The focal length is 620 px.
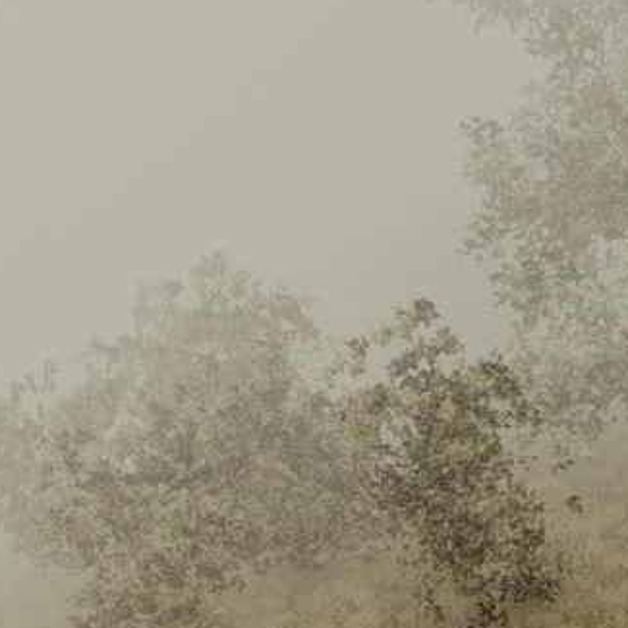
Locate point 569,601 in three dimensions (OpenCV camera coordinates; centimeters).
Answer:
(335, 388, 855)

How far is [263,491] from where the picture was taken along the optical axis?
11064mm

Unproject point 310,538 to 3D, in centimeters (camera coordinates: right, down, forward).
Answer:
(-13, 422, 1148)

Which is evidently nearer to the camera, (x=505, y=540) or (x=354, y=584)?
(x=505, y=540)

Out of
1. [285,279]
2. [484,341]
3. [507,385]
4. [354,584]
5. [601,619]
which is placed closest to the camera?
[507,385]

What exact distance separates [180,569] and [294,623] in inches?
91.9

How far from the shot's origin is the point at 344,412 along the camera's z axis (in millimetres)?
8564

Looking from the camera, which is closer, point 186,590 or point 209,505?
point 186,590

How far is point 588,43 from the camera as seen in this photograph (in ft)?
41.6

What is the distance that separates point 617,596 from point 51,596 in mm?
12278

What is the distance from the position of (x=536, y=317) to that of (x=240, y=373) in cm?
677

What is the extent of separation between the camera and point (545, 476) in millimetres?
14461

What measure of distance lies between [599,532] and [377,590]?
377 centimetres

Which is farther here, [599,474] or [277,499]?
[599,474]

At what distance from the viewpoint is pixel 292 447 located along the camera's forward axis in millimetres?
11247

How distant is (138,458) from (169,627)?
286cm

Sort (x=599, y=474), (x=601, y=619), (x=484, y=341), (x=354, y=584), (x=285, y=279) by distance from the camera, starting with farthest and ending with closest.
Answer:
(x=285, y=279)
(x=484, y=341)
(x=599, y=474)
(x=354, y=584)
(x=601, y=619)

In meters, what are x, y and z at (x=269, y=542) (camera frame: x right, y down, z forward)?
(-0.93, 4.53, 12.02)

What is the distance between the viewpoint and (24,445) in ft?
46.8

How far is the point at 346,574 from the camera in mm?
11402

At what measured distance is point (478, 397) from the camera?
23.9 feet
